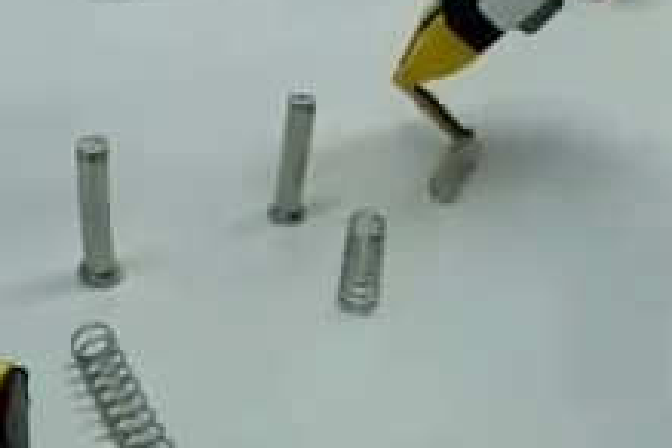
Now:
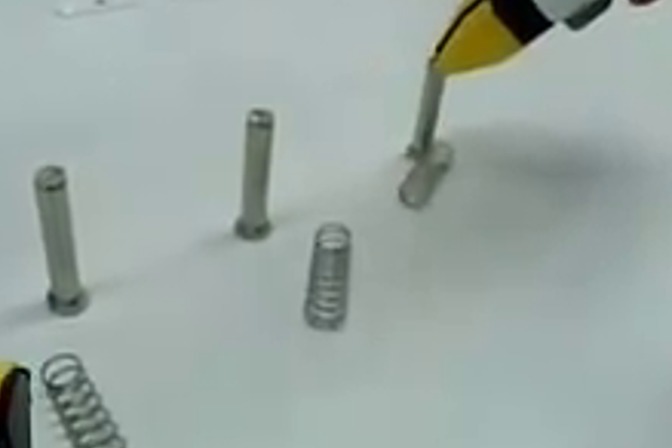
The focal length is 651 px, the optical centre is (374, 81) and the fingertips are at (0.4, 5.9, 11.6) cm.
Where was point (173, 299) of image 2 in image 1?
[207, 277]
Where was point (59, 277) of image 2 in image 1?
[93, 249]
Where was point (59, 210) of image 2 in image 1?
[99, 181]
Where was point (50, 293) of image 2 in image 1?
[83, 264]
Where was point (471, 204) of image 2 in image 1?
[501, 199]
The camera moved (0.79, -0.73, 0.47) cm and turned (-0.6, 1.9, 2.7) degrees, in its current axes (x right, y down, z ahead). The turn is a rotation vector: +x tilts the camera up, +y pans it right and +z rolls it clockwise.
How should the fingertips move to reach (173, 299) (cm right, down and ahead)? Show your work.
In image 1: (207, 277)
Lens distortion: too large to triangulate
Estimated depth ≈ 23.6 cm
Right of the camera ≈ -7.9 cm
Down from the camera ≈ 8.5 cm
From the fingertips = (right, down, depth) − fingertips = (-7.9, 8.5, 23.6) − (0.4, 5.9, 11.6) = (-8.3, 2.6, 12.0) cm
Between the fingers? no
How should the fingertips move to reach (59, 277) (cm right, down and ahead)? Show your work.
In image 1: (93, 249)
Lens distortion: too large to triangulate
Estimated depth ≈ 21.0 cm
Right of the camera ≈ -11.5 cm
Down from the camera ≈ 7.1 cm
From the fingertips = (right, down, depth) − fingertips = (-11.5, 7.1, 21.0) − (0.4, 5.9, 11.6) = (-11.9, 1.2, 9.4) cm
Between the fingers? no
